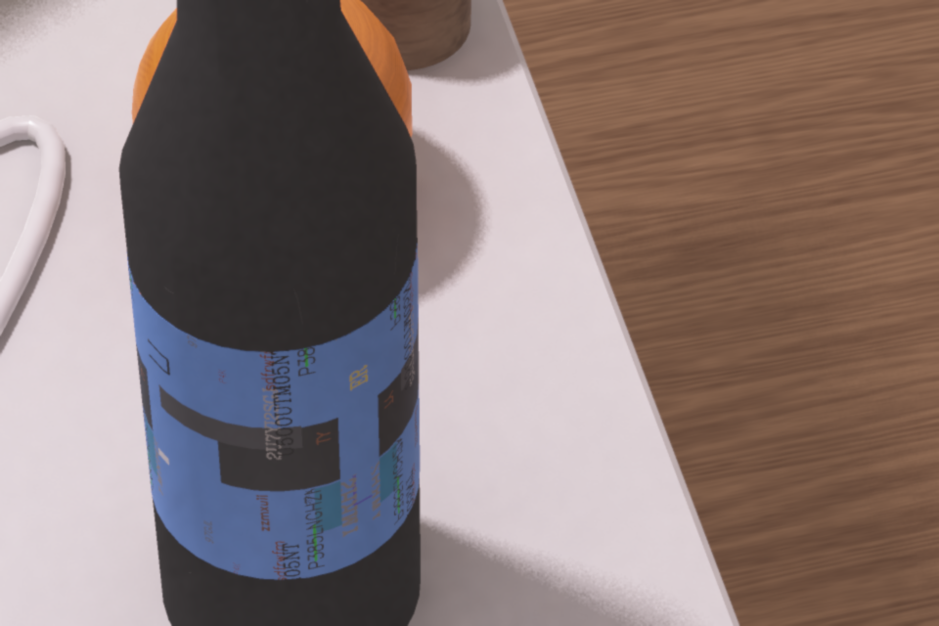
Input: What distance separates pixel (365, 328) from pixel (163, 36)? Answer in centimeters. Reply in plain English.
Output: Looks like 16.8 cm.
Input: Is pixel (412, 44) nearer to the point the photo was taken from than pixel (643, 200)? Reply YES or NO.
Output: YES.
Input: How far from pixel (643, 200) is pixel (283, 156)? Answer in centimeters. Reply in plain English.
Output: Roughly 149.7 cm in a straight line.
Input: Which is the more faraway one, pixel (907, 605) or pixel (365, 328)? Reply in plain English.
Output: pixel (907, 605)
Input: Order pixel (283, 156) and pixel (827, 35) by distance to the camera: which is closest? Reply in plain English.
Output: Pixel (283, 156) is closest.
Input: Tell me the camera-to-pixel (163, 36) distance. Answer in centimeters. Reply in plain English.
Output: 83.8 cm from the camera.
